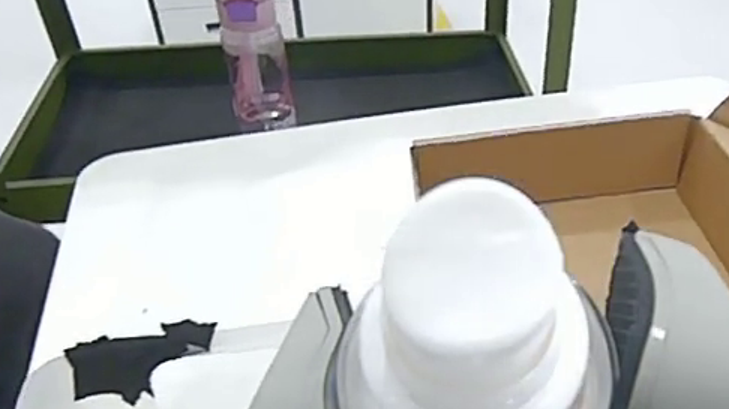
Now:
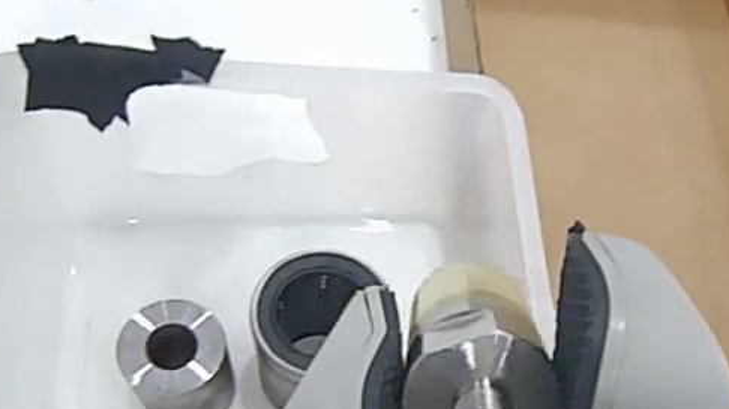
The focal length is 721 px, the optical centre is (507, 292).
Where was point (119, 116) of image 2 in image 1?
[145, 390]
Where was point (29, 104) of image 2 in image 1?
[77, 394]
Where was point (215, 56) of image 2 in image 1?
[210, 328]
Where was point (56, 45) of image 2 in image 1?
[92, 345]
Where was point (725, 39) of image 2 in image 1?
[686, 224]
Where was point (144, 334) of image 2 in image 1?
out of view
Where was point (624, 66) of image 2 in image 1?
[595, 268]
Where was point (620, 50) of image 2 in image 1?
[589, 255]
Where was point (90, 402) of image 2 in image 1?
out of view
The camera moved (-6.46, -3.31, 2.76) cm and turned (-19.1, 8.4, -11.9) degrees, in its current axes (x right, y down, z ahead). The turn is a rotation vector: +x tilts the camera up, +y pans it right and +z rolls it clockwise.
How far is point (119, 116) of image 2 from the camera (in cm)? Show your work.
In image 1: (145, 390)
Lens distortion: small
With the camera's turn undone = (145, 390) rotated by (19.1, -8.4, 11.9) degrees = (0, 47)
Parallax in x = 0 - 119 = -119 px
Pixels from centre = 0 - 507 = -507 px
Depth = (focal length × move right - pixels from centre × move ahead) / parallax = (721 × (-6.46) - (-507) × 2.76) / (-119) = (-4657.66 - (-1399.32)) / (-119) = -3258.34 / (-119) = 27.4 cm
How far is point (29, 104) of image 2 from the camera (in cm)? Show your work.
In image 1: (77, 394)
Lens distortion: too large to triangulate
Depth by eye ≈ 25.8 cm
